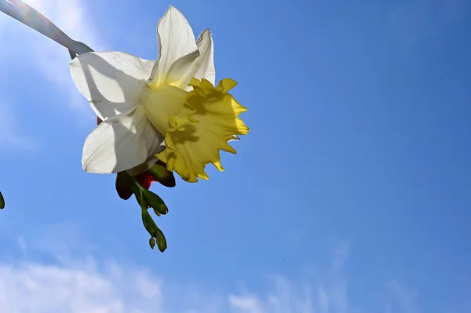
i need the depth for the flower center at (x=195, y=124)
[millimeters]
301
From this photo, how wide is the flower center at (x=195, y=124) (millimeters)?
44
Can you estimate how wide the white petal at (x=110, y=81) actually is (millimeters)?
29
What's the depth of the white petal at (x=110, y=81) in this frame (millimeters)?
286
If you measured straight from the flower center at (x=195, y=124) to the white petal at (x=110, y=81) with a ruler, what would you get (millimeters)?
41
